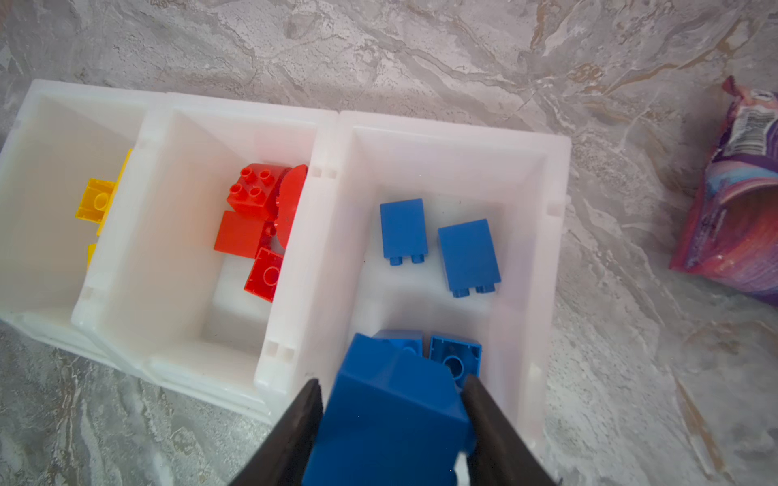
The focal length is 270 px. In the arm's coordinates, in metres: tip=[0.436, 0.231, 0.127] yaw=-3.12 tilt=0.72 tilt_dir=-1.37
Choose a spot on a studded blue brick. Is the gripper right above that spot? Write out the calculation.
Studded blue brick: at (395, 429)
Where the gripper would land: (388, 392)
Error right in the picture ≈ 0.006 m
Error up in the picture ≈ -0.003 m
Picture right, in the arm's axes = (cos(yaw), sin(yaw)) = (cos(-3.12), sin(-3.12)) = (-1.000, -0.022)
Picture up, in the arm's axes = (-sin(yaw), cos(yaw)) = (0.022, -1.000)
Move = error right × picture right + error up × picture up = 0.006 × (-1.000, -0.022) + (-0.003) × (0.022, -1.000) = (-0.006, 0.003) m
Target = tip + move = (0.436, 0.231) + (-0.006, 0.003) = (0.430, 0.234) m
Distance to move = √((-0.006)² + 0.003²) = 0.007 m
Lined up (within 0.02 m)? 0.007 < 0.02, so yes
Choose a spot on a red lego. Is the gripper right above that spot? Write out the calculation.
Red lego: at (252, 196)
Where the gripper would land: (388, 392)
Error right in the picture ≈ -0.109 m
Error up in the picture ≈ 0.100 m
Picture right, in the arm's axes = (cos(yaw), sin(yaw)) = (cos(-3.12), sin(-3.12)) = (-1.000, -0.022)
Picture up, in the arm's axes = (-sin(yaw), cos(yaw)) = (0.022, -1.000)
Move = error right × picture right + error up × picture up = -0.109 × (-1.000, -0.022) + 0.100 × (0.022, -1.000) = (0.111, -0.098) m
Target = tip + move = (0.436, 0.231) + (0.111, -0.098) = (0.547, 0.133) m
Distance to move = √(0.111² + (-0.098)²) = 0.148 m
Lined up (within 0.02 m)? 0.148 ≥ 0.02, so no
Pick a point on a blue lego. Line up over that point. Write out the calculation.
Blue lego: at (466, 240)
Where the gripper would land: (388, 392)
Error right in the picture ≈ 0.039 m
Error up in the picture ≈ 0.065 m
Picture right, in the arm's axes = (cos(yaw), sin(yaw)) = (cos(-3.12), sin(-3.12)) = (-1.000, -0.022)
Picture up, in the arm's axes = (-sin(yaw), cos(yaw)) = (0.022, -1.000)
Move = error right × picture right + error up × picture up = 0.039 × (-1.000, -0.022) + 0.065 × (0.022, -1.000) = (-0.038, -0.066) m
Target = tip + move = (0.436, 0.231) + (-0.038, -0.066) = (0.398, 0.165) m
Distance to move = √((-0.038)² + (-0.066)²) = 0.076 m
Lined up to begin with (within 0.02 m)? 0.076 ≥ 0.02, so no
